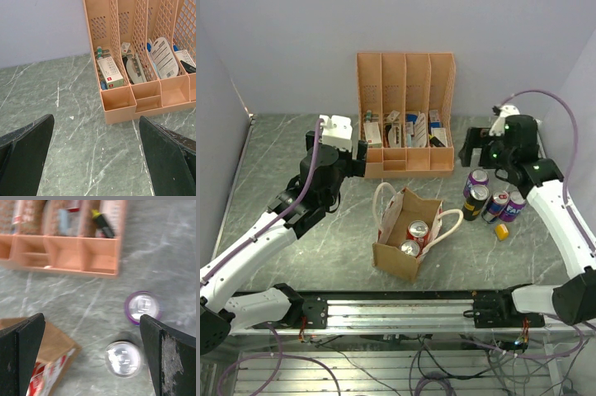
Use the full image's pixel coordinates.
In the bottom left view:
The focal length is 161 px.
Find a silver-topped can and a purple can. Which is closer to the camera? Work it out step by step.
Silver-topped can: pixel (123, 358), depth ~ 23.9 cm
Purple can: pixel (143, 307), depth ~ 27.7 cm
Compare the depths: 23.9 < 27.7
Closer to the camera: silver-topped can
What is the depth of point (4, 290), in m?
0.46
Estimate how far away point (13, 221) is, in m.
0.43
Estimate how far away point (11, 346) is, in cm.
9.2
